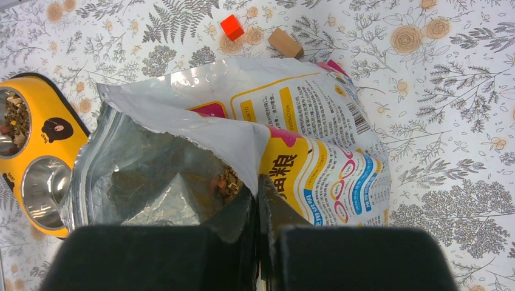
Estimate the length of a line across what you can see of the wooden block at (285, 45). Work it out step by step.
Actual size ≈ 5.4 cm
Edge pixels: (272, 34), (299, 57)
Size in pixels = √((299 - 272)² + (57 - 34)²) = 35 px
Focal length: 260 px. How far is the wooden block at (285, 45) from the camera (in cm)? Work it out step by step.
Depth = focal length · actual size / size in pixels = 260 · 5.4 / 35 = 40.1 cm
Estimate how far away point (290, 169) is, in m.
0.173
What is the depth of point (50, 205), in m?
0.508
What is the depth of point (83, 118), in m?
0.513
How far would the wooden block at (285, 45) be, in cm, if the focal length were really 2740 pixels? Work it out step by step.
Depth = focal length · actual size / size in pixels = 2740 · 5.4 / 35 = 422.7 cm
